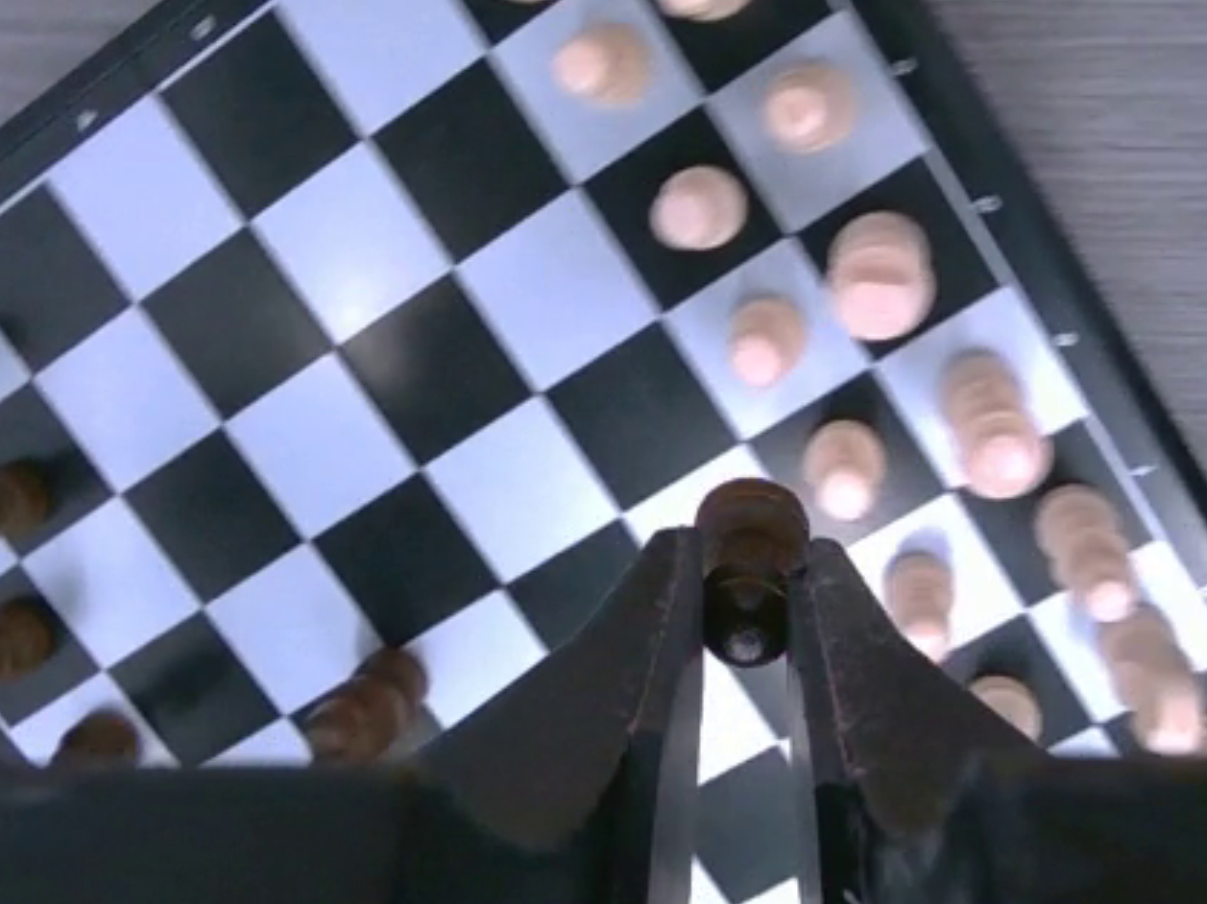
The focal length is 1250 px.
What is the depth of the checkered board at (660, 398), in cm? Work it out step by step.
Physical span: about 23.5 cm
Endpoints: (138, 712), (1025, 180)
Apparent span = sqrt((1025 - 138)^2 + (712 - 180)^2) = 1034 px
Distance = focal length * physical span / apparent span = 1250 * 23.5 / 1034 = 28.4 cm
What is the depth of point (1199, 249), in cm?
26.1
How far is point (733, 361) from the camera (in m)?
0.252
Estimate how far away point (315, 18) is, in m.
0.249
